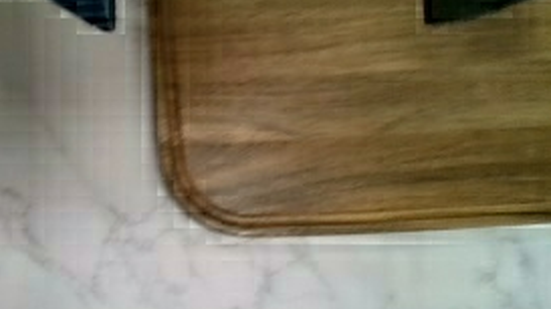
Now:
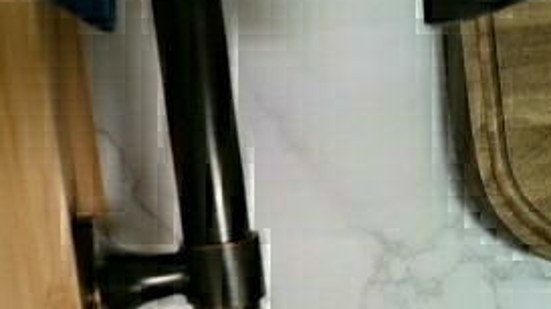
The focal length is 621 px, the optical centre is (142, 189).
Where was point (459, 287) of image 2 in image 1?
[164, 247]
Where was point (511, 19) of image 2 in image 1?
[188, 77]
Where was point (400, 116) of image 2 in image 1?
[129, 133]
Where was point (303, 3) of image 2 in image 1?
[71, 59]
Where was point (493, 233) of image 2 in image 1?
[186, 212]
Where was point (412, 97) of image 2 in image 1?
[137, 122]
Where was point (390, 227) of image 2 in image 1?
[120, 204]
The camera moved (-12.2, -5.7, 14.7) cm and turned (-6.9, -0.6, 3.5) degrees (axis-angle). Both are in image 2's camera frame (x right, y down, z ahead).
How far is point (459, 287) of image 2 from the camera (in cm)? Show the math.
Match in image 1: (164, 247)
Lens distortion: small
With the camera's turn undone = (164, 247) rotated by (6.9, 0.6, -3.5) degrees = (172, 170)
Shift in x = 172 - 459 = -287 px
Pixels from centre = 172 - 142 = 30 px
Depth = (focal length * move right - pixels from centre * move ahead) / shift = (621 * (-12.2) - 30 * 14.7) / (-287) = (-7576.2 - 441) / (-287) = -8017.2 / (-287) = 27.9 cm
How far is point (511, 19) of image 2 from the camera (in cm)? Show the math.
Match in image 1: (188, 77)
Lens distortion: small
With the camera's turn undone = (188, 77) rotated by (6.9, 0.6, -3.5) degrees = (187, -5)
Shift in x = 187 - 511 = -324 px
Pixels from centre = 187 - 142 = 45 px
Depth = (focal length * move right - pixels from centre * move ahead) / shift = (621 * (-12.2) - 45 * 14.7) / (-324) = (-7576.2 - 661.5) / (-324) = -8237.7 / (-324) = 25.4 cm
